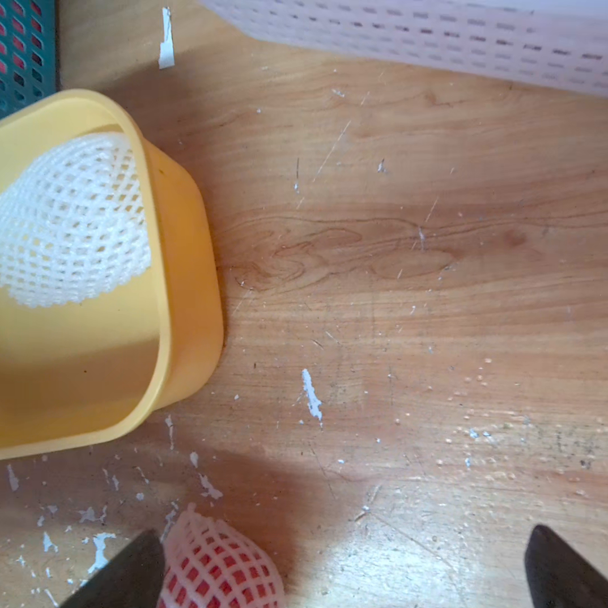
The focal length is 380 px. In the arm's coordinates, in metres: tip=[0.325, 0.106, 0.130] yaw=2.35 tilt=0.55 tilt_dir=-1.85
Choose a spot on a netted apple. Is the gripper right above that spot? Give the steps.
Netted apple: pixel (227, 582)
Going straight down, the gripper lands at: (411, 435)
Error right in the image: about -0.087 m
Error up in the image: about -0.068 m
Image right, in the arm's axes = (cos(yaw), sin(yaw)) = (cos(2.35), sin(2.35)) = (-0.703, 0.711)
Image up, in the arm's axes = (-sin(yaw), cos(yaw)) = (-0.711, -0.703)
Move = error right * image right + error up * image up = -0.087 * (-0.703, 0.711) + (-0.068) * (-0.711, -0.703) = (0.110, -0.014) m
New position = tip + move = (0.325, 0.106) + (0.110, -0.014) = (0.435, 0.092) m
Length of the move = sqrt(0.110^2 + (-0.014)^2) = 0.111 m
Lined up (within 0.02 m)? 0.111 >= 0.02, so no
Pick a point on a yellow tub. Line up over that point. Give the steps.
Yellow tub: pixel (179, 236)
Going straight down, the gripper lands at: (411, 435)
Error right in the image: about -0.113 m
Error up in the image: about 0.098 m
Image right, in the arm's axes = (cos(yaw), sin(yaw)) = (cos(2.35), sin(2.35)) = (-0.703, 0.711)
Image up, in the arm's axes = (-sin(yaw), cos(yaw)) = (-0.711, -0.703)
Move = error right * image right + error up * image up = -0.113 * (-0.703, 0.711) + 0.098 * (-0.711, -0.703) = (0.010, -0.149) m
New position = tip + move = (0.325, 0.106) + (0.010, -0.149) = (0.335, -0.043) m
Length of the move = sqrt(0.010^2 + (-0.149)^2) = 0.149 m
Lined up before moving (within 0.02 m)? 0.149 >= 0.02, so no
